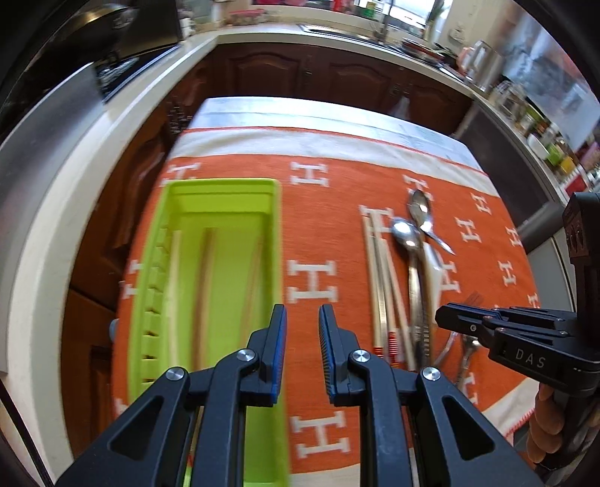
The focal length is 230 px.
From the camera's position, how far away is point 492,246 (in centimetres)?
29.2

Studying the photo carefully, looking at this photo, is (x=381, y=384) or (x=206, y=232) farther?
(x=206, y=232)

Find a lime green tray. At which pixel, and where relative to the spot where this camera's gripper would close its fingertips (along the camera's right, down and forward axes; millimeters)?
(221, 195), offset (-79, -96, 94)

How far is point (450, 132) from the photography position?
2.779 ft

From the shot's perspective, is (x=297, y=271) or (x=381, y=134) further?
(x=381, y=134)

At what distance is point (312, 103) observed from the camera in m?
0.405

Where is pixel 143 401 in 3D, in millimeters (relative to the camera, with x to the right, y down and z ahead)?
(-49, 46, 49)

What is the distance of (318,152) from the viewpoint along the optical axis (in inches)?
12.49

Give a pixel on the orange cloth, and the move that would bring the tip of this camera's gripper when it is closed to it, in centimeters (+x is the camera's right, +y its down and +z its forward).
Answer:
(323, 210), offset (2.9, -8.7, 13.6)

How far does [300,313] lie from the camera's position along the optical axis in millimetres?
208

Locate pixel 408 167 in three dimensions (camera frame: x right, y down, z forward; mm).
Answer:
(184, -147, 337)

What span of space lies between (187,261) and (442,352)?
0.941 ft

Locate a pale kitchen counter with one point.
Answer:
(75, 180)

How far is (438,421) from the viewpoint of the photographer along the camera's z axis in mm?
43

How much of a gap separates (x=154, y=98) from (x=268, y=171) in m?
0.234

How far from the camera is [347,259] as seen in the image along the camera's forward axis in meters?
0.241

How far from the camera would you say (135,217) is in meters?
0.291

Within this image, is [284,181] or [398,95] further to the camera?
[398,95]

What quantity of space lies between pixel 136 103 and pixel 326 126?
1.024 feet

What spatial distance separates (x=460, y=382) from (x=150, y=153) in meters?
0.571
